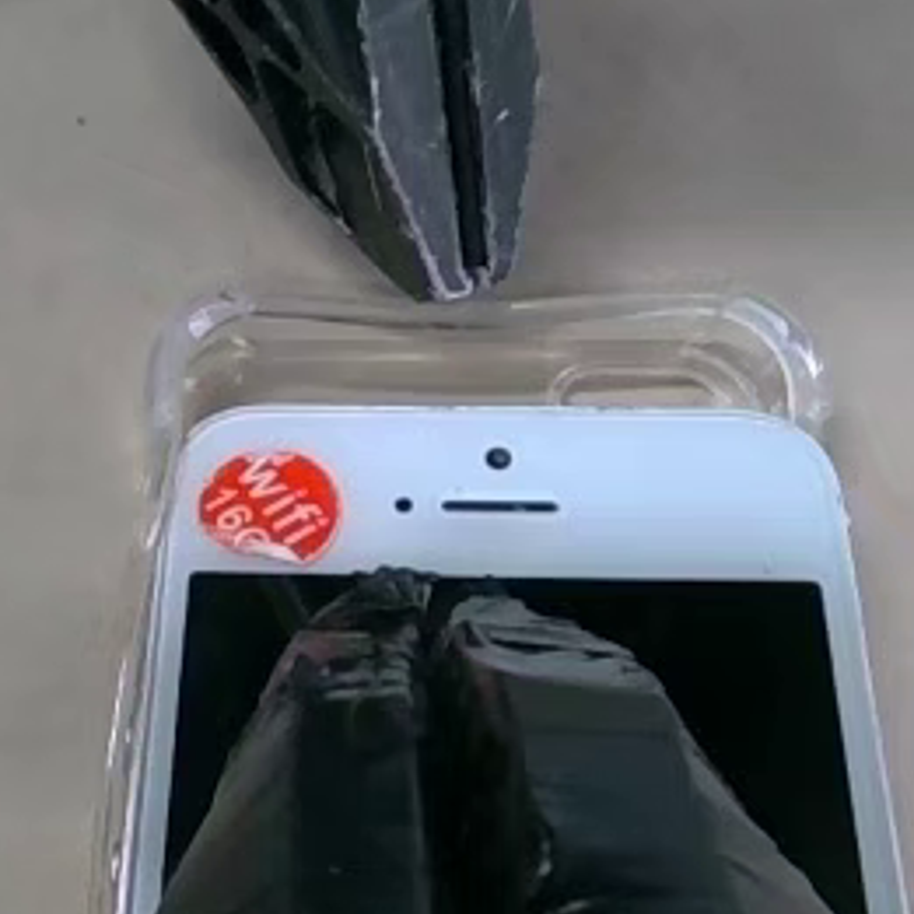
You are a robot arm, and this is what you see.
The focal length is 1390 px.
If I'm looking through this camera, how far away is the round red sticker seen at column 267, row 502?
114 mm
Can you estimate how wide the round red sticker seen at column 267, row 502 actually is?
11 mm
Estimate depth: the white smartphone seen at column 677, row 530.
114 mm
